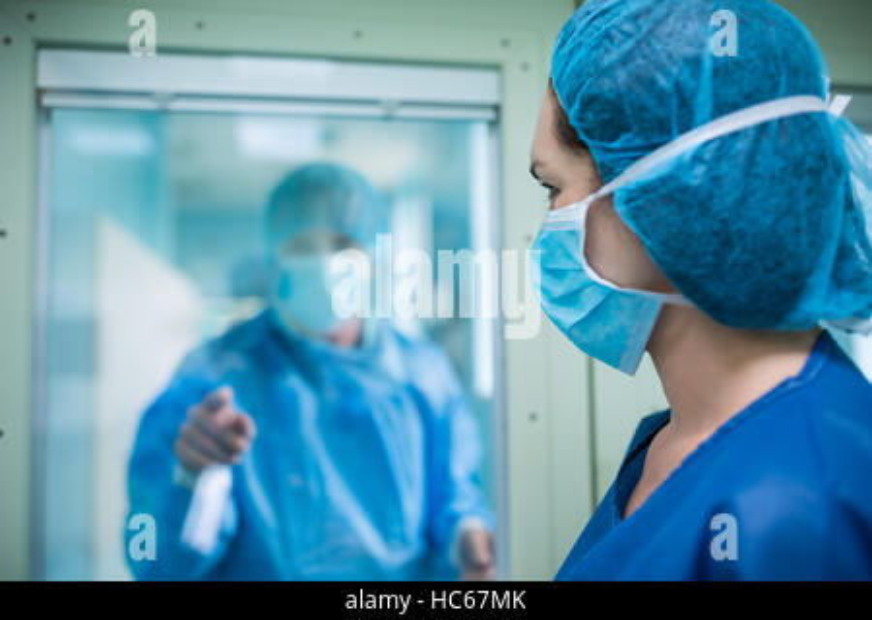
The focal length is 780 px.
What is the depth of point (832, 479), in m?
0.698
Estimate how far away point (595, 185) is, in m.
0.817
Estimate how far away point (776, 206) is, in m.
0.732
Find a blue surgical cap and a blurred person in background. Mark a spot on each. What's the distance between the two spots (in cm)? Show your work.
Blue surgical cap: pixel (324, 206), depth ≈ 148.3 cm
Blurred person in background: pixel (314, 427), depth ≈ 139.7 cm
Offset across the image ≈ 40.9 cm
Depth offset = 148.3 - 139.7 = 8.6 cm
Distance = √(offset across the image² + depth offset²) = √(40.9² + 8.6²) = 41.8 cm
